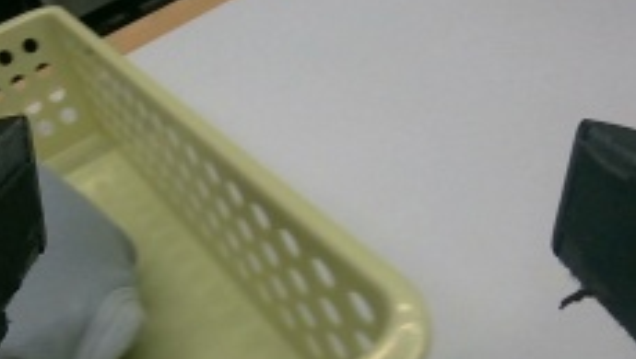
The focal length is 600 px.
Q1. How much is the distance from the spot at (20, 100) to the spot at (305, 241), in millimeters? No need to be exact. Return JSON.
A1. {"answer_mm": 235}

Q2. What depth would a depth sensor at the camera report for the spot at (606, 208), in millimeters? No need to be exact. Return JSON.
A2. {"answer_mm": 88}

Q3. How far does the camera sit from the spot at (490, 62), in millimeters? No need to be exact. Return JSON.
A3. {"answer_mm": 338}

